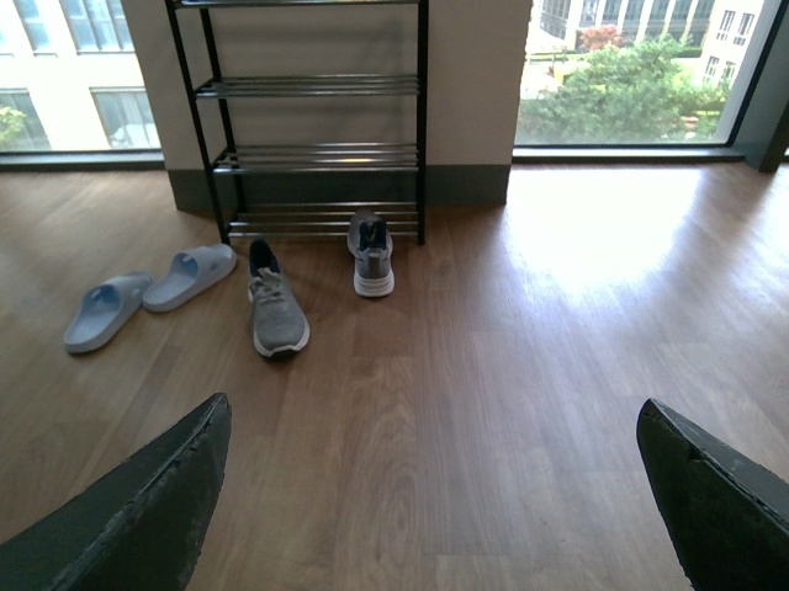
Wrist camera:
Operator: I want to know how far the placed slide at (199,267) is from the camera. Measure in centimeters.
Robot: 110.1 centimeters
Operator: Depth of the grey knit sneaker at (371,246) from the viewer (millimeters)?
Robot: 1084 millimeters
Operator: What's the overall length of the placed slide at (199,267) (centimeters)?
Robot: 23.3 centimeters
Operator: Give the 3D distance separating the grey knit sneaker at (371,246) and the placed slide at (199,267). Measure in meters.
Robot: 0.392 meters
